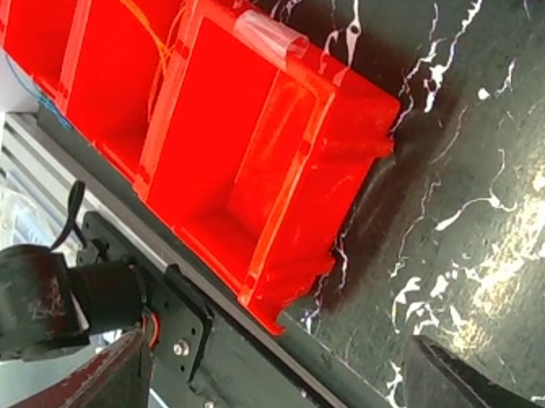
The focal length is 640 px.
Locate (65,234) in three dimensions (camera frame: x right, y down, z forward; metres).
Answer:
(-0.193, 0.030, 0.599)

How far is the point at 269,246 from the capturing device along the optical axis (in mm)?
358

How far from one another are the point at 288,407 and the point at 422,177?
20.2 cm

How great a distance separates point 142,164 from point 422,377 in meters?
0.34

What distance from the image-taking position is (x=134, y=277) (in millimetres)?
563

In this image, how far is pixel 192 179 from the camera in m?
0.45

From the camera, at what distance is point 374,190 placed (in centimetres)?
40.0

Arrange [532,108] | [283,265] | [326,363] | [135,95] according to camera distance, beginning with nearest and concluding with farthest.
[532,108], [283,265], [326,363], [135,95]

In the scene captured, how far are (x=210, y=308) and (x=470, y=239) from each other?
0.24m

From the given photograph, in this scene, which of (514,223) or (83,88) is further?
(83,88)

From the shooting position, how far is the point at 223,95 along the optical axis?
1.400 ft

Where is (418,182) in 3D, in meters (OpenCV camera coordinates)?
(0.086, -0.012, 0.377)

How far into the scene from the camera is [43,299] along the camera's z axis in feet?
1.59

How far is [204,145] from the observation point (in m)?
0.44

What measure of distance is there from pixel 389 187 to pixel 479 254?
70 mm

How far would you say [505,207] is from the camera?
34.1 centimetres

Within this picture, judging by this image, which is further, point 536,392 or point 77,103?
point 77,103

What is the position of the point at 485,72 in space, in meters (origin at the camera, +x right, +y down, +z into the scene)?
(0.114, -0.070, 0.345)

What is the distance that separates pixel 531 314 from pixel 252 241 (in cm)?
20.5

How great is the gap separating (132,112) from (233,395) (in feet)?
0.82

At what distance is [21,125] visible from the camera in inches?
29.16

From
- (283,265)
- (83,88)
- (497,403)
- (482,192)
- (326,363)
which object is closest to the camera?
(497,403)

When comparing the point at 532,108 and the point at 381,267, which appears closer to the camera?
the point at 532,108
